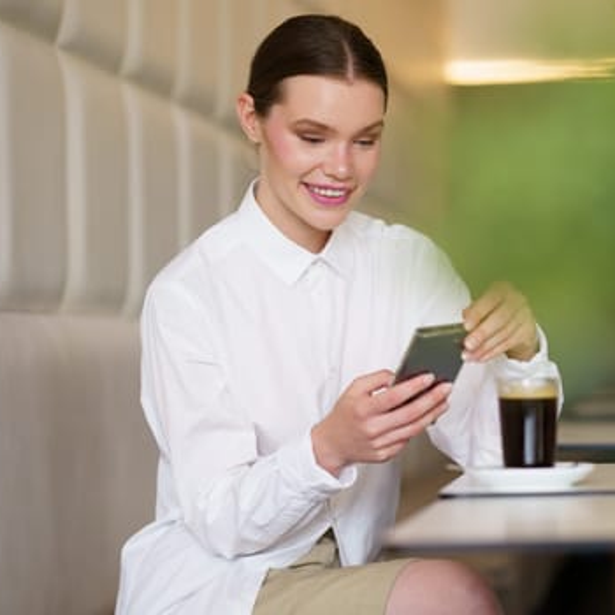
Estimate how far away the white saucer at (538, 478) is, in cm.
222.2
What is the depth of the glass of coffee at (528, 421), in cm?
242.1
